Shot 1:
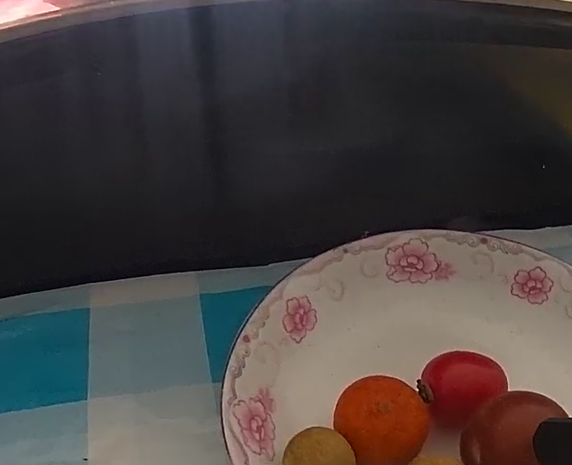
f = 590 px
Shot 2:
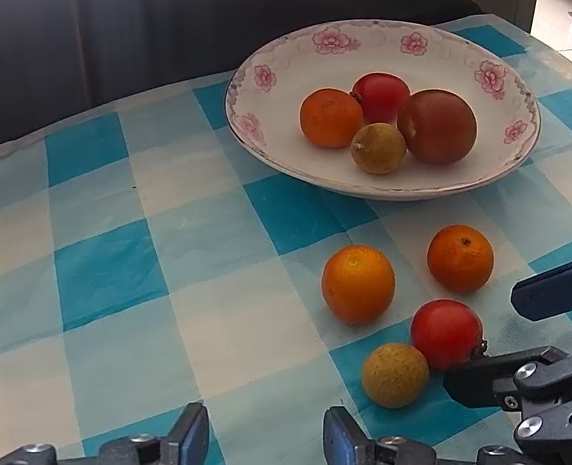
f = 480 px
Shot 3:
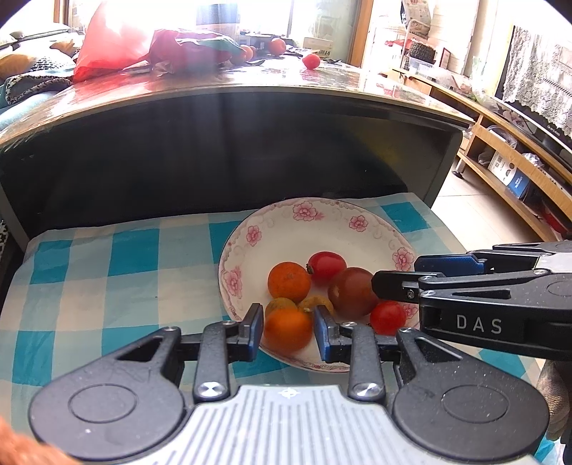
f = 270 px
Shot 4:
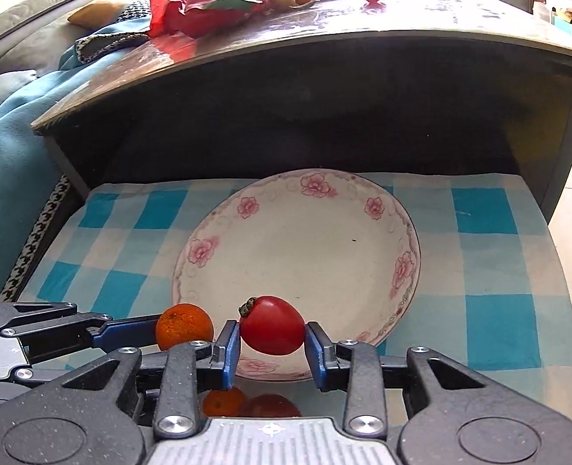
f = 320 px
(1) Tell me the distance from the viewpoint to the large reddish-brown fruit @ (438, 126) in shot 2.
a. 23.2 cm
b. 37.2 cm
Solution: a.
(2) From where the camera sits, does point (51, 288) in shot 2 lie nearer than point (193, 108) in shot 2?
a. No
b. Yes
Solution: b.
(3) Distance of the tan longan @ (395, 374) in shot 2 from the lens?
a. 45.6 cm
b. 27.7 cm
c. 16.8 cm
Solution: c.
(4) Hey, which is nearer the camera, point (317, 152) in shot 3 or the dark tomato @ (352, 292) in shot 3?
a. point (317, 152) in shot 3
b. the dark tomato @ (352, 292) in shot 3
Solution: b.
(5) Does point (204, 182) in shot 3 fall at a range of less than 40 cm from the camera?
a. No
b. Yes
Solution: b.
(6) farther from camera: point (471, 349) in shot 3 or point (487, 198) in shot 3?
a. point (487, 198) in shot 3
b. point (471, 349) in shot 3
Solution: a.
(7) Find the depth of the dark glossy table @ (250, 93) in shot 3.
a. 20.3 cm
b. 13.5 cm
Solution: a.
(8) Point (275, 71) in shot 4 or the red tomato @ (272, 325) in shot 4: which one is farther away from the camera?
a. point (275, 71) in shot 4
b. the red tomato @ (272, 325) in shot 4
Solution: a.
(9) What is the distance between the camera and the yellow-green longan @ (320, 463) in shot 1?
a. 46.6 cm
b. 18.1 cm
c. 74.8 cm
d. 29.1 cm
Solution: b.
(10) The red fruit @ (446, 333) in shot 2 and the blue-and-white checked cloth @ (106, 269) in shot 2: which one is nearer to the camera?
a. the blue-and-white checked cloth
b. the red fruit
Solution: b.
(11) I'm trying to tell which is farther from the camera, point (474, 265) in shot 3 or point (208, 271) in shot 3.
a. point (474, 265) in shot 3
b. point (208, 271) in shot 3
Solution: b.
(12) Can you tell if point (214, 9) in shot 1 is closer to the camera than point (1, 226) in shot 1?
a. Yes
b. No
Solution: a.
